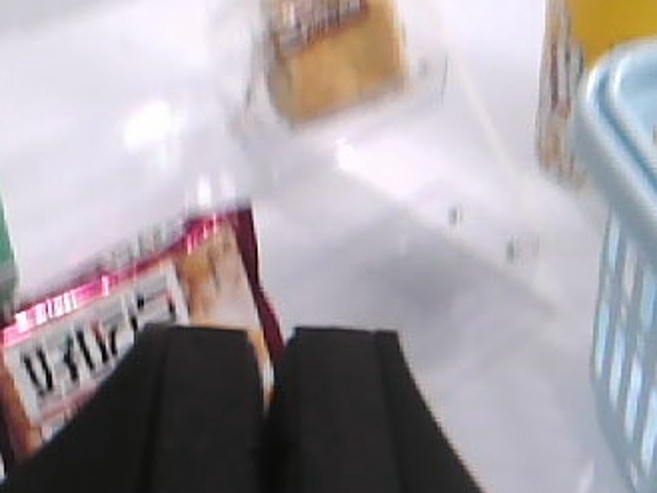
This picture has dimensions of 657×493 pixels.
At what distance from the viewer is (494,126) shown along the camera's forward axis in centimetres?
71.4

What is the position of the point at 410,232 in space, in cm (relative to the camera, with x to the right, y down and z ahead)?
(5.2, -0.9, 62.5)

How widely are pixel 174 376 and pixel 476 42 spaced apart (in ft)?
2.412

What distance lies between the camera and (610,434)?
1.644ft

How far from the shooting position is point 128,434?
0.091 metres

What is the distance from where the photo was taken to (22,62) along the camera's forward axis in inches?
30.64

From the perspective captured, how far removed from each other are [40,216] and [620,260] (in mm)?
368

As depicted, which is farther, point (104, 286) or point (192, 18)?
point (192, 18)

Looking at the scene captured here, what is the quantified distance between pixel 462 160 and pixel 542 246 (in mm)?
98

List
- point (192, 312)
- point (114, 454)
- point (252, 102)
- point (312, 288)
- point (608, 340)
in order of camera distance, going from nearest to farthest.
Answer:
1. point (114, 454)
2. point (192, 312)
3. point (608, 340)
4. point (252, 102)
5. point (312, 288)

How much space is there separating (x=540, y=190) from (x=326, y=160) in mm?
145

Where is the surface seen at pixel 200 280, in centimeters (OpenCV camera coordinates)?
(-5.6, 1.5, 42.8)

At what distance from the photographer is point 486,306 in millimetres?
578

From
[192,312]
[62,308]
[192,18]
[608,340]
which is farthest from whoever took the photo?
[192,18]

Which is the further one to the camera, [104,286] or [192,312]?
[192,312]

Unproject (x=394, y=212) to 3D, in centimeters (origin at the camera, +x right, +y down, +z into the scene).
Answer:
(4.3, -2.2, 64.0)

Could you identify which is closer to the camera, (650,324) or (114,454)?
(114,454)

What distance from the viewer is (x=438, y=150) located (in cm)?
69.2

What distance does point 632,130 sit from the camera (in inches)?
15.07

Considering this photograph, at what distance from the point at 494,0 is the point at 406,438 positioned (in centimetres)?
80.6

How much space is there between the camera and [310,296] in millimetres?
580

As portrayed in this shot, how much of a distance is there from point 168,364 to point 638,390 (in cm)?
38.5

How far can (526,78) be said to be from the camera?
2.500 feet
